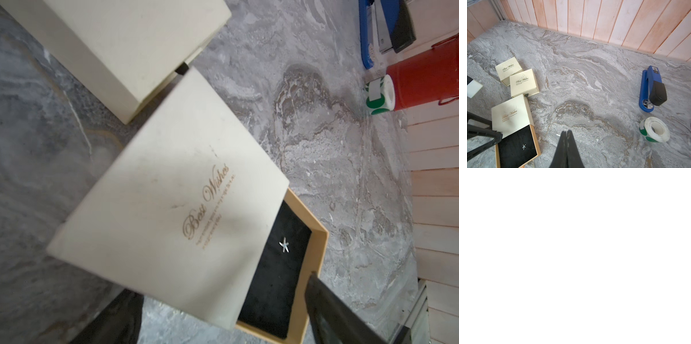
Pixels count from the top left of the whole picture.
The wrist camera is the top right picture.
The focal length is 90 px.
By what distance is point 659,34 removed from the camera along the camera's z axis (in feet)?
1.34

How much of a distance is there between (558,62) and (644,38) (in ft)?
1.22

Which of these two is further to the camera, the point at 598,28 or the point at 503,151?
the point at 598,28

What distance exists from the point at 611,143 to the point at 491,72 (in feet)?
1.61

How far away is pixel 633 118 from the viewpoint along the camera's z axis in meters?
0.30

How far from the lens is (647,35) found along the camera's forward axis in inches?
16.64

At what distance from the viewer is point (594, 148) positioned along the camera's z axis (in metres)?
0.25

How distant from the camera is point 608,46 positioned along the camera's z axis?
0.47m

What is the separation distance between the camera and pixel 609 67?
0.40m

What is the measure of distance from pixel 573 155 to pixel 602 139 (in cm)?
22.9

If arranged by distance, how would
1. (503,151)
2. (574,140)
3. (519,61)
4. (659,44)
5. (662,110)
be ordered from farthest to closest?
(659,44), (519,61), (662,110), (503,151), (574,140)

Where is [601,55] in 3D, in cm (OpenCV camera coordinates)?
(9.5, -12.0, 43.1)

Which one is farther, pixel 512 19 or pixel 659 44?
pixel 512 19

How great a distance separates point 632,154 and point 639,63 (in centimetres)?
31.2

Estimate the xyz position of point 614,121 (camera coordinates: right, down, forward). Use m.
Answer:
(0.099, 0.101, 0.289)

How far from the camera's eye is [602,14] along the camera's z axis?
412mm

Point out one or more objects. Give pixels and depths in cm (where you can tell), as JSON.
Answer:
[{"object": "pale glint", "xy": [558, 134]}, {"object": "marble worktop", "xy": [583, 87], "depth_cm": 34.0}]

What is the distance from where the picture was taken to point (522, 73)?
308 millimetres
